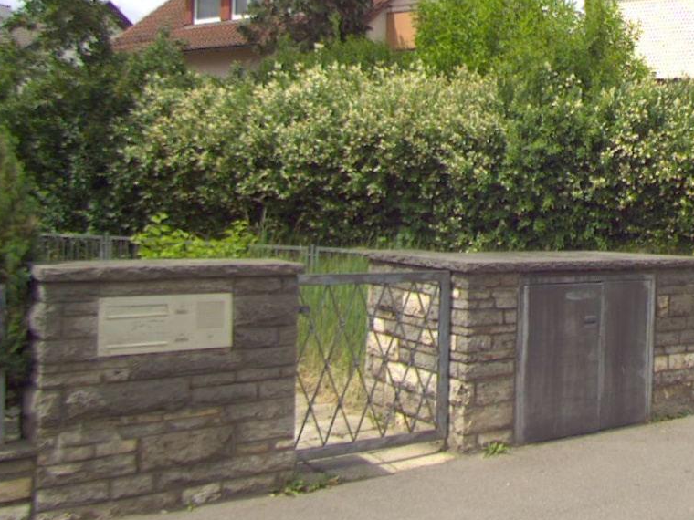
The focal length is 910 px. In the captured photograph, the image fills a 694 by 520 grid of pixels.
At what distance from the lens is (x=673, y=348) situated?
6.31 metres

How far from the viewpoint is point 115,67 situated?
14235 millimetres

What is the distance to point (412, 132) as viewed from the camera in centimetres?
1162

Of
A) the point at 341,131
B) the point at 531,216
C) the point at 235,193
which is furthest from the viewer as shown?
the point at 235,193

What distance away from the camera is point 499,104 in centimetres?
1153

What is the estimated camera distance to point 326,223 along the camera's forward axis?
12.9 metres

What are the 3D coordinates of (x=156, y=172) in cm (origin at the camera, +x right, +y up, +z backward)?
(-269, 124, -1401)

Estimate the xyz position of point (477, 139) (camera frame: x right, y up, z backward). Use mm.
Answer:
(1660, 1483, -11471)

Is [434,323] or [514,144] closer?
[434,323]

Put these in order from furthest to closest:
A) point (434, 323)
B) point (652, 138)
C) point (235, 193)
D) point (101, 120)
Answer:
point (101, 120)
point (235, 193)
point (652, 138)
point (434, 323)

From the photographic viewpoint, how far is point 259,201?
13401 mm

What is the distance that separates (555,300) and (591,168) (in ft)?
17.7

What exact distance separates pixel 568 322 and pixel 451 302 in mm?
865

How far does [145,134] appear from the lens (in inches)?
536

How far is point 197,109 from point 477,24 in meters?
4.87

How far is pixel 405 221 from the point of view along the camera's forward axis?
493 inches

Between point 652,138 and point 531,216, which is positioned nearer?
point 652,138

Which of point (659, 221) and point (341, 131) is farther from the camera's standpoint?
point (341, 131)

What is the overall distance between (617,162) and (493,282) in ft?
18.7

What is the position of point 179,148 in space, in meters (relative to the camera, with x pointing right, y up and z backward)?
(-2.28, 1.53, -13.40)

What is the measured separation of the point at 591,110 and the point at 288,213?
4861mm

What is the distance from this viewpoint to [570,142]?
10.8m

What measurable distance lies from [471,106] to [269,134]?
9.26 feet
